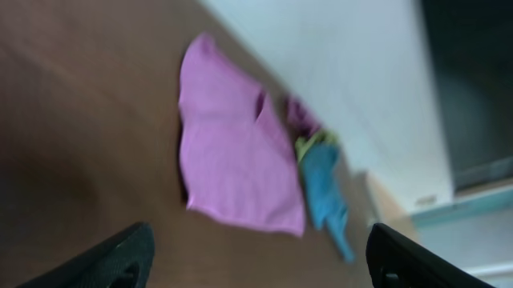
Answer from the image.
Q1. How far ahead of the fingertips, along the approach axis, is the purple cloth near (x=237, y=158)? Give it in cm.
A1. 26.4 centimetres forward.

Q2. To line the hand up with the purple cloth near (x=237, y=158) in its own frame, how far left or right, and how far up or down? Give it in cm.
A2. The gripper should go 3.0 centimetres left and 11.5 centimetres down.

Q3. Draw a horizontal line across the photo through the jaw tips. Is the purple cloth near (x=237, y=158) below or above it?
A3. In the photo, the purple cloth near (x=237, y=158) is above the jaw tips.

